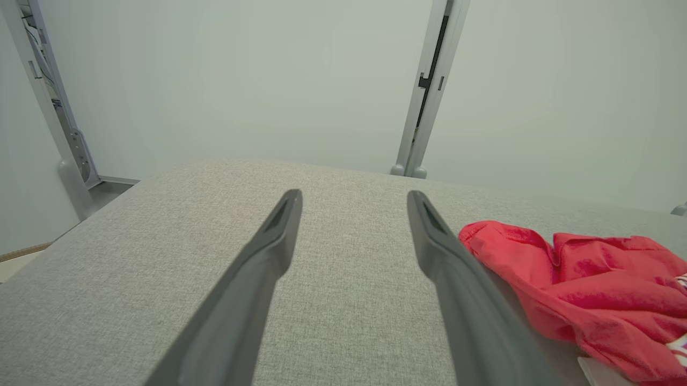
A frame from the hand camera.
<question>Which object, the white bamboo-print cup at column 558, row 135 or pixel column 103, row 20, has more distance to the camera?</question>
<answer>This image doesn't seem to have a white bamboo-print cup in it.</answer>
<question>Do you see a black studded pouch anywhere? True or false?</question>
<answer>false</answer>
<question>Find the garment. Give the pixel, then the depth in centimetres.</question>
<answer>column 591, row 278, 21.7 cm</answer>
